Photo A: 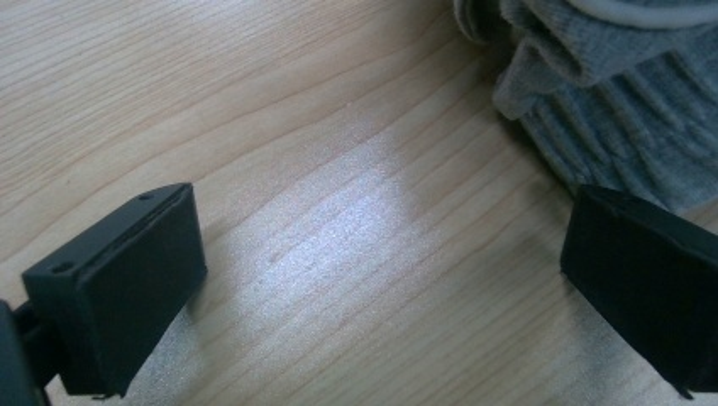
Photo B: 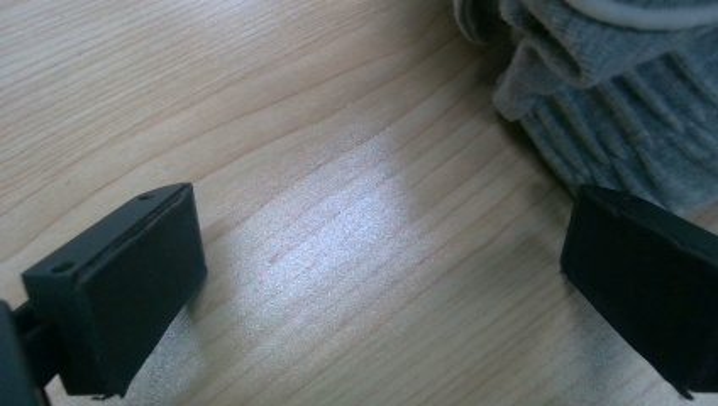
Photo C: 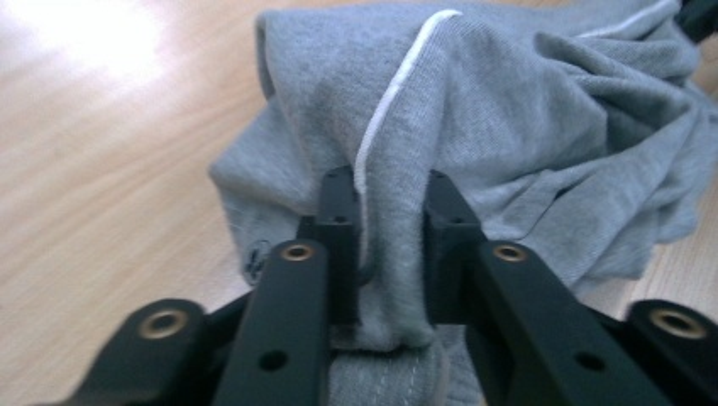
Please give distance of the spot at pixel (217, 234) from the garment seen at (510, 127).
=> Just about 0.140 metres.
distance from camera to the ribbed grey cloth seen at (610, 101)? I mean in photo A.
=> Estimated at 0.083 metres.
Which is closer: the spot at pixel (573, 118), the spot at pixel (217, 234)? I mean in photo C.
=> The spot at pixel (573, 118) is closer.
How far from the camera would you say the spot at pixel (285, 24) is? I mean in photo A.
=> Roughly 0.130 metres.
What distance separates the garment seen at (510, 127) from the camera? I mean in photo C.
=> Approximately 0.140 metres.
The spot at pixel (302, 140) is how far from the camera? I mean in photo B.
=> Approximately 0.113 metres.
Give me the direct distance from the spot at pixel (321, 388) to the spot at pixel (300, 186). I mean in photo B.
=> Somewhere around 0.053 metres.
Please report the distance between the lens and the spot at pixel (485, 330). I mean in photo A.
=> 0.093 metres from the camera.
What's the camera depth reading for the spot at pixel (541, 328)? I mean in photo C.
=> About 0.055 metres.
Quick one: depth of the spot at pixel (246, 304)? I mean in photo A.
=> Around 0.095 metres.
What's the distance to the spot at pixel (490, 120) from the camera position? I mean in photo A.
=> That's 0.116 metres.
